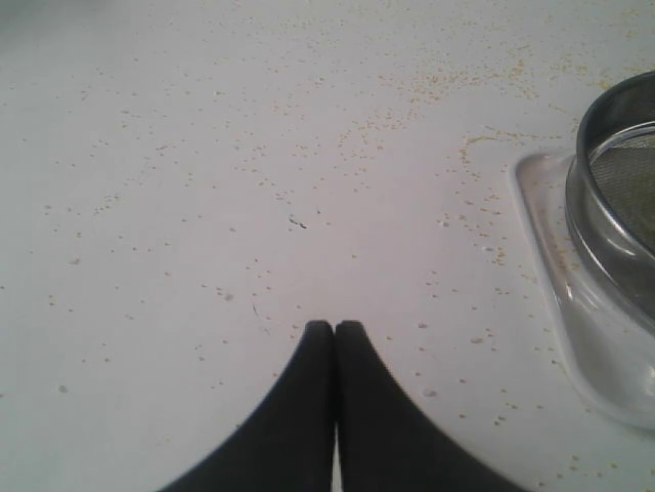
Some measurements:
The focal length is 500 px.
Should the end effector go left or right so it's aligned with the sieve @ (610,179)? right
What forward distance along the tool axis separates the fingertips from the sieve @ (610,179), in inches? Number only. 8.6
